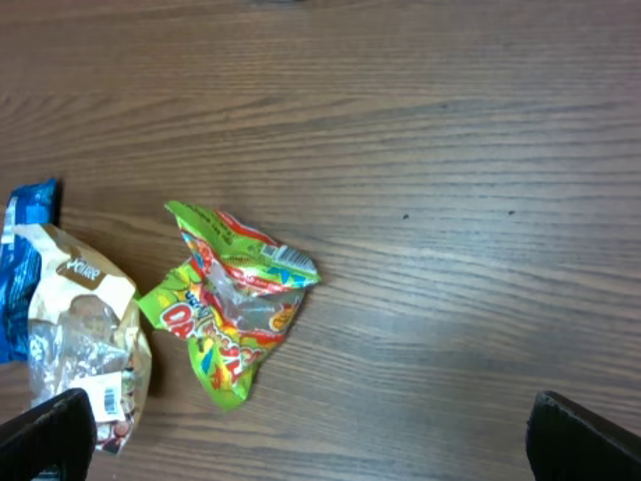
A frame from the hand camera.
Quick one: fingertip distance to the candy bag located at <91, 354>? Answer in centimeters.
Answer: 35.4 centimetres
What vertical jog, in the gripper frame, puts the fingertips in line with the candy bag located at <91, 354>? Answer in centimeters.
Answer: down: 17.4 centimetres
